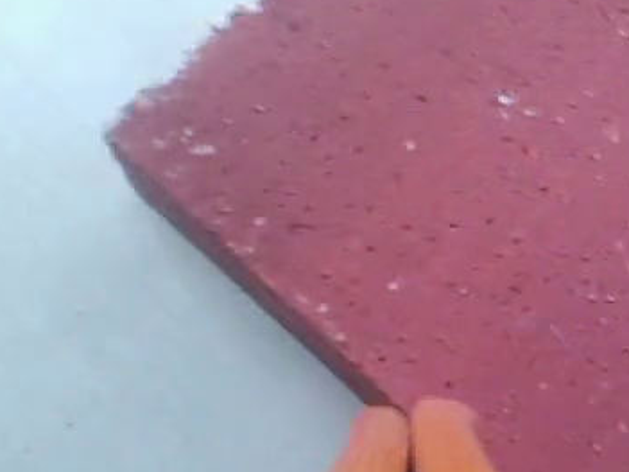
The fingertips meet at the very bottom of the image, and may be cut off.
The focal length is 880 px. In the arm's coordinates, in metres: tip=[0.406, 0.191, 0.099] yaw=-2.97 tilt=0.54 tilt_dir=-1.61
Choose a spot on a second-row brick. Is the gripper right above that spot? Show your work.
Second-row brick: pixel (603, 257)
Where the gripper would land: (369, 441)
Gap right in the image ≈ 0.054 m
Gap up in the image ≈ 0.041 m
Image right, in the arm's axes = (cos(yaw), sin(yaw)) = (cos(-2.97), sin(-2.97)) = (-0.985, -0.171)
Image up, in the arm's axes = (-sin(yaw), cos(yaw)) = (0.171, -0.985)
Move = gap right × image right + gap up × image up = 0.054 × (-0.985, -0.171) + 0.041 × (0.171, -0.985) = (-0.046, -0.050) m
Goal = tip + move = (0.406, 0.191) + (-0.046, -0.050) = (0.360, 0.141) m
Length of the move = √((-0.046)² + (-0.050)²) = 0.068 m
Lined up (within 0.02 m)? 0.068 ≥ 0.02, so no
